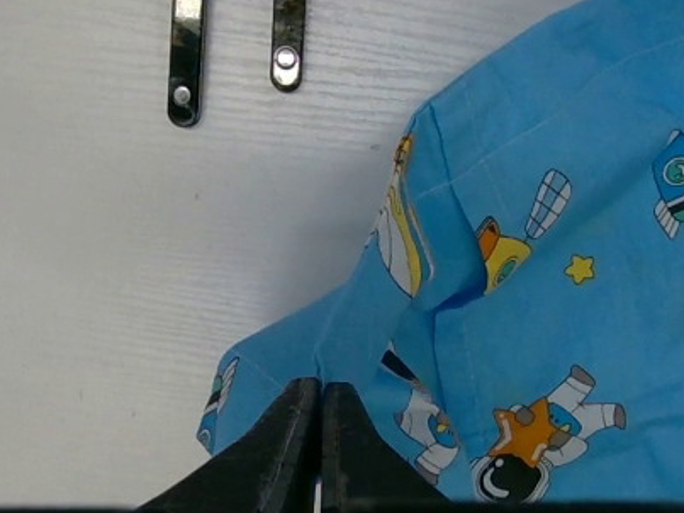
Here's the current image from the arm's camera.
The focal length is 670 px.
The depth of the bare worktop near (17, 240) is 28 centimeters.
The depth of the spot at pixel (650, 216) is 27 centimeters.
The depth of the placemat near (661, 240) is 27 centimeters.
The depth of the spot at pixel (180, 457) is 29 centimeters.
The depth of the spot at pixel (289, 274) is 28 centimeters.
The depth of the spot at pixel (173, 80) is 26 centimeters.
